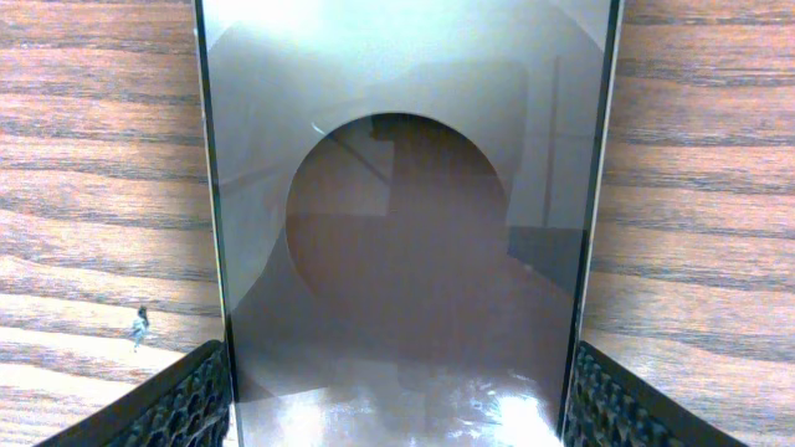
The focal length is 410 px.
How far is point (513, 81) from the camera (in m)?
0.078
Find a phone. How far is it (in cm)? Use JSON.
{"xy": [406, 113], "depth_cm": 8.0}
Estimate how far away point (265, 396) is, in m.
0.096
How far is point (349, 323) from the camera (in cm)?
9.1
